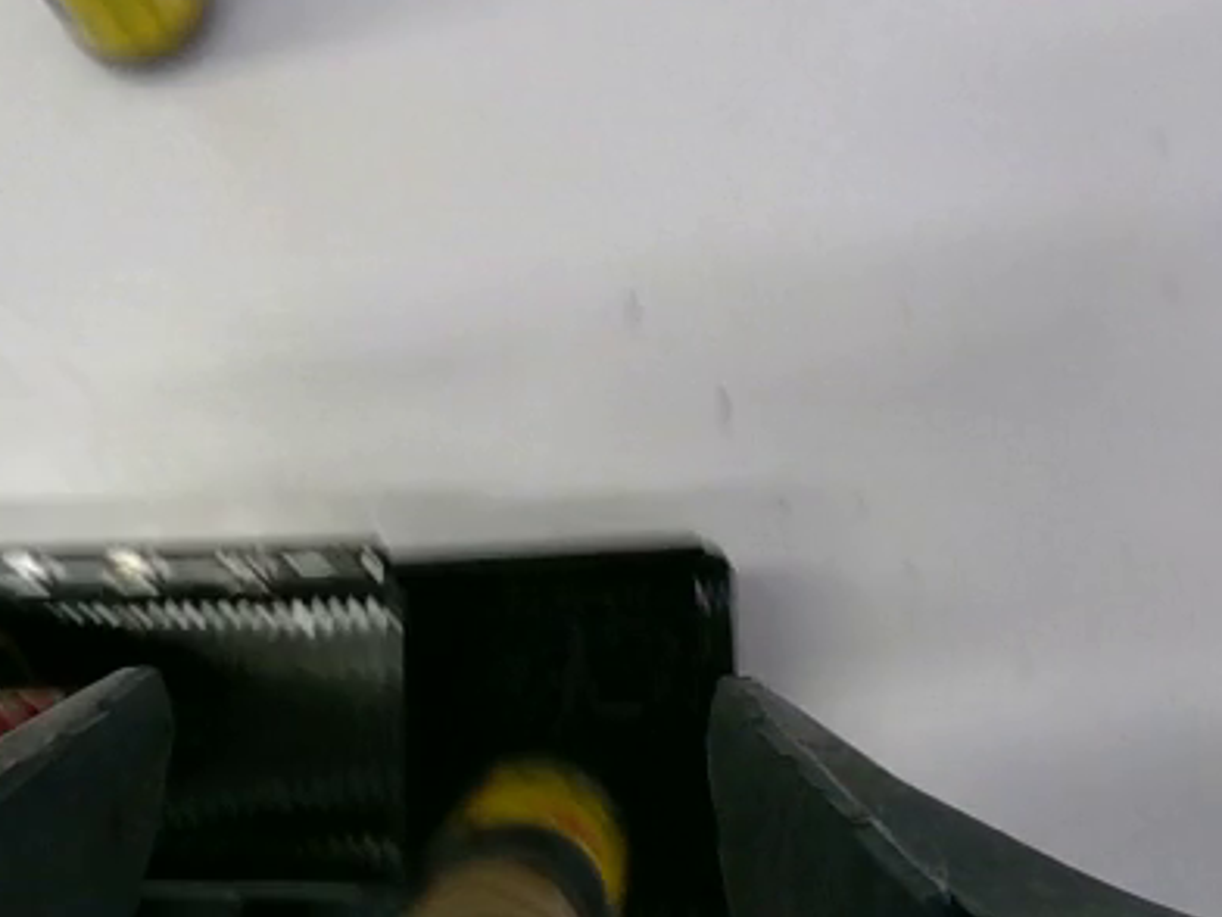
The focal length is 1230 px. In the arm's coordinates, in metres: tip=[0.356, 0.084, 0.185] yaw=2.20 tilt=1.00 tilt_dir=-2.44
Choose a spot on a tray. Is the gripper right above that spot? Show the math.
Tray: pixel (562, 625)
Where the gripper would land: (543, 698)
Gap right in the picture ≈ 0.005 m
Gap up in the picture ≈ 0.019 m
Picture right, in the arm's axes = (cos(yaw), sin(yaw)) = (cos(2.20), sin(2.20)) = (-0.589, 0.808)
Picture up, in the arm's axes = (-sin(yaw), cos(yaw)) = (-0.808, -0.589)
Move = gap right × picture right + gap up × picture up = 0.005 × (-0.589, 0.808) + 0.019 × (-0.808, -0.589) = (-0.018, -0.007) m
Target = tip + move = (0.356, 0.084) + (-0.018, -0.007) = (0.338, 0.077) m
Distance to move = √((-0.018)² + (-0.007)²) = 0.019 m
Lined up (within 0.02 m)? 0.019 < 0.02, so yes
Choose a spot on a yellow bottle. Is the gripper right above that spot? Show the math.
Yellow bottle: pixel (509, 915)
Where the gripper would land: (543, 698)
Gap right in the picture ≈ 0.006 m, ignoring height (the point only appears left of the landing spot because of the viewpoint)
Gap up in the picture ≈ -0.031 m
Picture right, in the arm's axes = (cos(yaw), sin(yaw)) = (cos(2.20), sin(2.20)) = (-0.589, 0.808)
Picture up, in the arm's axes = (-sin(yaw), cos(yaw)) = (-0.808, -0.589)
Move = gap right × picture right + gap up × picture up = 0.006 × (-0.589, 0.808) + (-0.031) × (-0.808, -0.589) = (0.022, 0.023) m
Target = tip + move = (0.356, 0.084) + (0.022, 0.023) = (0.378, 0.107) m
Distance to move = √(0.022² + 0.023²) = 0.032 m
Lined up (within 0.02 m)? 0.032 ≥ 0.02, so no
